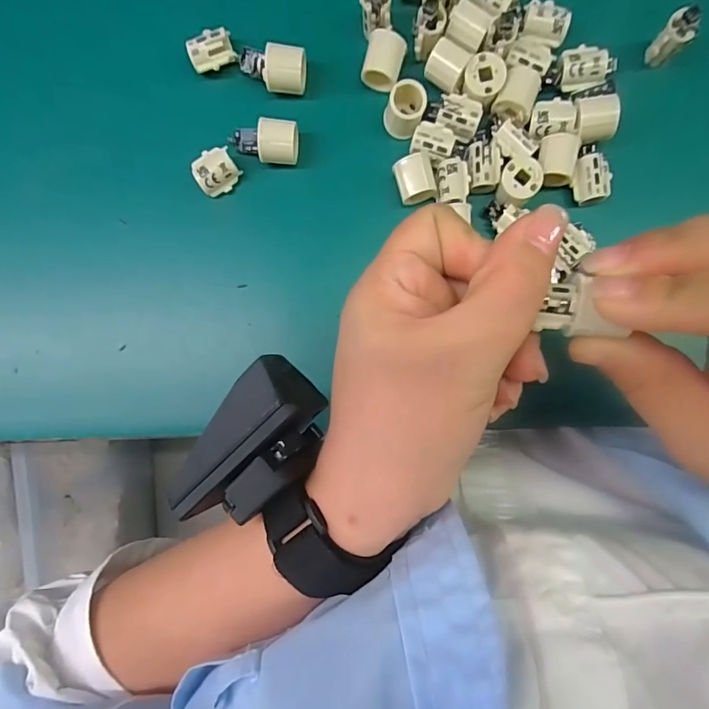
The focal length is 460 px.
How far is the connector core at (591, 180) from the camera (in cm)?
23.6
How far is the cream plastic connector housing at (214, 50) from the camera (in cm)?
23.8
